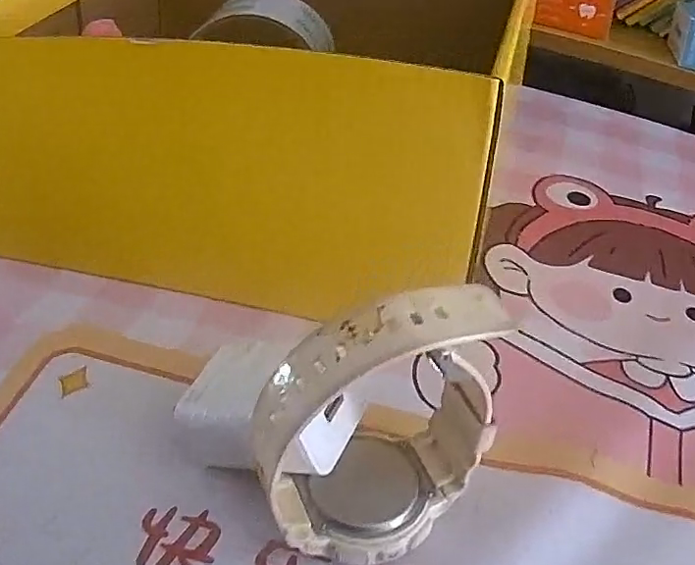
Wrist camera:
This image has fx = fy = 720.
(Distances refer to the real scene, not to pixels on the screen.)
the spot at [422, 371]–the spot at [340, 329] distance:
0.107 m
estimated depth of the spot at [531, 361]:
0.290 m
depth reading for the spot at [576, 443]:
0.256 m
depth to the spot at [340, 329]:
0.184 m
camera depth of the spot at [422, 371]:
0.284 m
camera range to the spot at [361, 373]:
0.174 m
